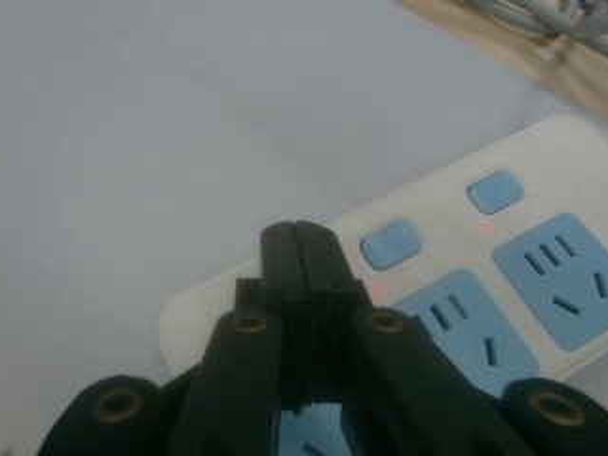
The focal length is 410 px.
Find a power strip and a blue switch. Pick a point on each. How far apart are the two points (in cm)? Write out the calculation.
Power strip: at (508, 251), depth ≈ 12.7 cm
Blue switch: at (496, 190), depth ≈ 13.6 cm
Gap across the image ≈ 2.0 cm
Depth gap = 13.6 - 12.7 = 0.9 cm
Total distance = √(gap across the image² + depth gap²) = √(2.0² + 0.9²) = 2.2 cm
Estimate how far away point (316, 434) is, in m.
0.100
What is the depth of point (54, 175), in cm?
17.2
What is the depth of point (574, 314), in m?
0.120
